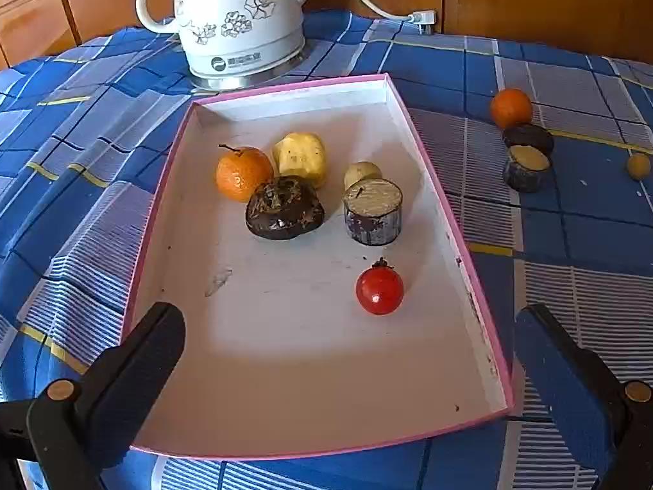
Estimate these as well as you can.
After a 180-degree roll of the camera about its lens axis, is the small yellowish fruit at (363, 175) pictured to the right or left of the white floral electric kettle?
left
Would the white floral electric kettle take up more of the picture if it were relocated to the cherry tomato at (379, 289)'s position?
yes
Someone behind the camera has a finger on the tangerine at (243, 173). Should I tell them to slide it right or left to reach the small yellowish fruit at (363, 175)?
right
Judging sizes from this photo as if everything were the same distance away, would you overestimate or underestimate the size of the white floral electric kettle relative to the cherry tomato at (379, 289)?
underestimate
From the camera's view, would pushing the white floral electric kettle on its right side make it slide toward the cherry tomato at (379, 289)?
no
